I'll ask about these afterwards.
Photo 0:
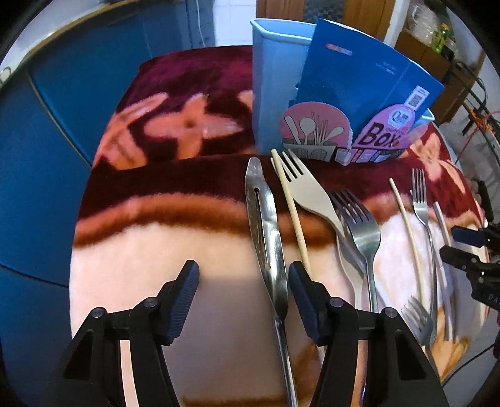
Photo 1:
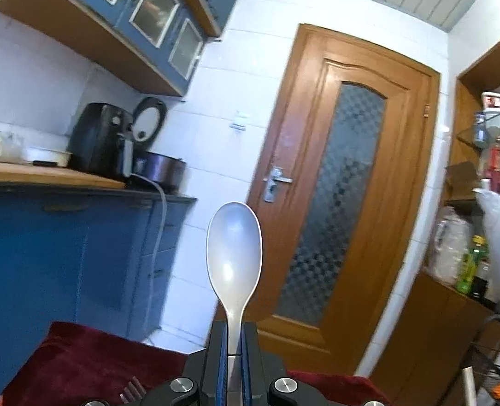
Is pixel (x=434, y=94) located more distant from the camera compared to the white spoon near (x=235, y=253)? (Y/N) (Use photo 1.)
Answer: Y
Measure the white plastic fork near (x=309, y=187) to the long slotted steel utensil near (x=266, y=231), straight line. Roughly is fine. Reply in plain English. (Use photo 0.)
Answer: Between the white plastic fork near (x=309, y=187) and the long slotted steel utensil near (x=266, y=231), the distance is 0.05 metres.
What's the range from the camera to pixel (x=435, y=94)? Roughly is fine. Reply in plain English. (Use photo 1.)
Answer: The picture puts pixel (x=435, y=94) at a depth of 1.31 metres.
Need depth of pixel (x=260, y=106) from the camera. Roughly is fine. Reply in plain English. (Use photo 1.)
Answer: Along the camera's viewing axis, pixel (x=260, y=106) is 1.46 metres out.
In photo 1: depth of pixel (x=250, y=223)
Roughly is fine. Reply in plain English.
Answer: Pixel (x=250, y=223) sits 0.15 metres from the camera.
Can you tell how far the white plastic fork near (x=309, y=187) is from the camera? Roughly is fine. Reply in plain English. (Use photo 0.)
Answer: In camera coordinates, the white plastic fork near (x=309, y=187) has a depth of 0.14 metres.
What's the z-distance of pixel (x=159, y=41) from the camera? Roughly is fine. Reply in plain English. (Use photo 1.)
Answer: The distance from the camera to pixel (x=159, y=41) is 1.07 metres.
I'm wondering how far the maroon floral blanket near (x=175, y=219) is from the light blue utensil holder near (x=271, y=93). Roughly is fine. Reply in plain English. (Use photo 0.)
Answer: The actual distance between the light blue utensil holder near (x=271, y=93) and the maroon floral blanket near (x=175, y=219) is close to 0.11 metres.
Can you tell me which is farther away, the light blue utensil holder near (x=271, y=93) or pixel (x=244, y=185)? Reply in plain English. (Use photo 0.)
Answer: Between the light blue utensil holder near (x=271, y=93) and pixel (x=244, y=185), the greater distance from the camera belongs to pixel (x=244, y=185).
